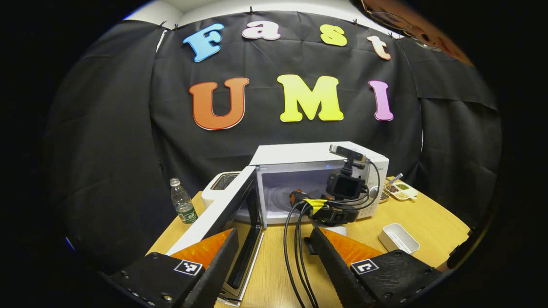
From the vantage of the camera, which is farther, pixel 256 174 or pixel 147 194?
pixel 147 194

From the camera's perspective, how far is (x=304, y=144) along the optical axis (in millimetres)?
598

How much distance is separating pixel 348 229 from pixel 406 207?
0.30m

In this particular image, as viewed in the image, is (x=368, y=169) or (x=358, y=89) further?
(x=358, y=89)

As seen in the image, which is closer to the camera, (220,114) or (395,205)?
(395,205)

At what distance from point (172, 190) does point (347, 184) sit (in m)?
0.45

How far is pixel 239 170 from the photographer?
0.75 meters

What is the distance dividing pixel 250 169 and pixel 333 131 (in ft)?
1.90

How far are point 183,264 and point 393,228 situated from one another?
0.51 m

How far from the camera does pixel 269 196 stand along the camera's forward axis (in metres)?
0.56

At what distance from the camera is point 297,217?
43.8 cm

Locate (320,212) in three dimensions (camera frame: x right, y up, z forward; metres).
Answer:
(0.091, -0.130, 0.279)

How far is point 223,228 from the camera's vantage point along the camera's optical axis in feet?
0.58

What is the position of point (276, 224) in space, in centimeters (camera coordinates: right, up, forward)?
(0.6, -25.7, 45.3)

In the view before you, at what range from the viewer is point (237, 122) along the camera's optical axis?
71.8cm

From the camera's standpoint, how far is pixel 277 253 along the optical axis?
328 mm

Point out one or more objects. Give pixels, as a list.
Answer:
- microwave oven (309, 180)

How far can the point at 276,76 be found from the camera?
705 millimetres
